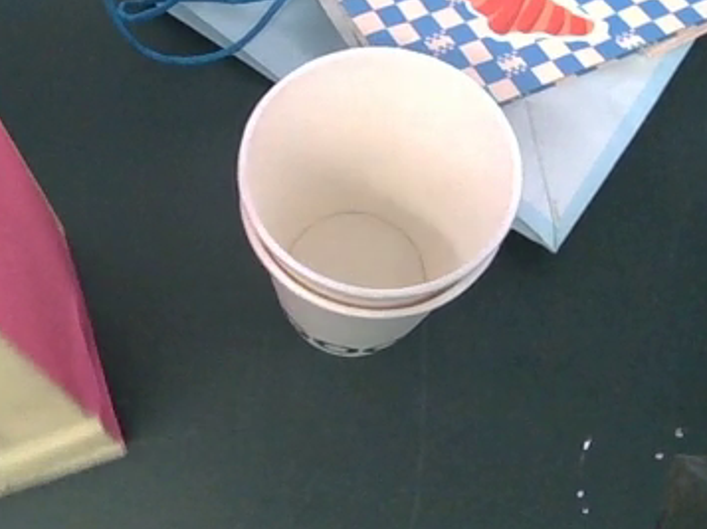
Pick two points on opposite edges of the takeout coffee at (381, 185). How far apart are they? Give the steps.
Real size ≈ 8.9 cm
Opposite edges: (317, 57), (441, 305)
Apparent size = √((441 − 317)² + (305 − 57)²) = 277 px
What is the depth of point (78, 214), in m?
0.38
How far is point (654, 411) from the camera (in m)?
0.34
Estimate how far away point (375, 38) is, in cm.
34.7
